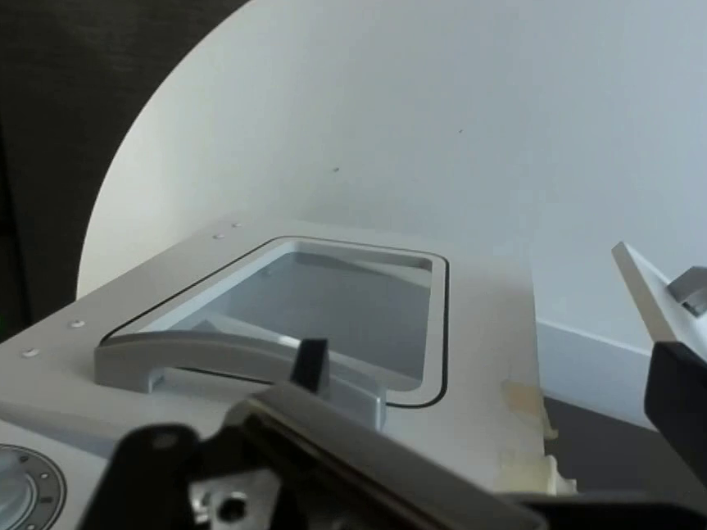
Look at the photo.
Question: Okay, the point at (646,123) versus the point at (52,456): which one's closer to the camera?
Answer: The point at (52,456)

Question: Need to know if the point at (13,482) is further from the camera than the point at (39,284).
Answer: No

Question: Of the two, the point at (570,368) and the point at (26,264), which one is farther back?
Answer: The point at (26,264)

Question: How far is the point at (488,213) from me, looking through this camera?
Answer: 52.6 cm

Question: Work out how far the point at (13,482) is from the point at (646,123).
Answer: 47.3 cm

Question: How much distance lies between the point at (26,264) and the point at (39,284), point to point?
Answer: 6.7 cm

